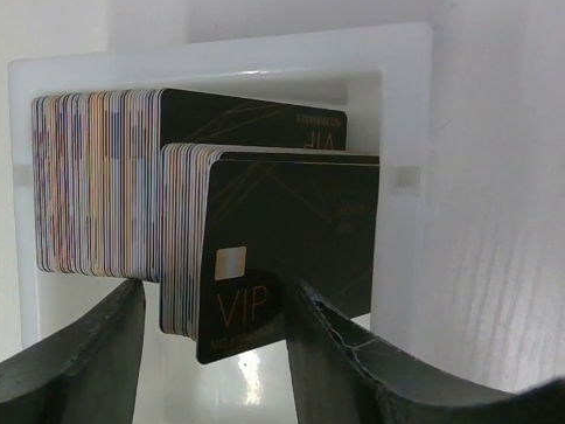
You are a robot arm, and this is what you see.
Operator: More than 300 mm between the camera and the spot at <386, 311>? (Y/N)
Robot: N
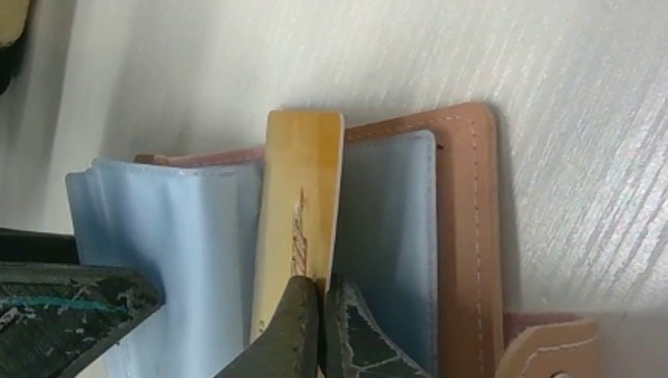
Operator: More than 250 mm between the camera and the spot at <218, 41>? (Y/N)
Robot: N
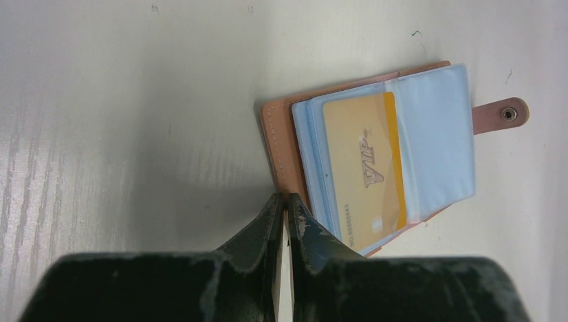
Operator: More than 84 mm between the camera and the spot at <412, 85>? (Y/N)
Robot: Y
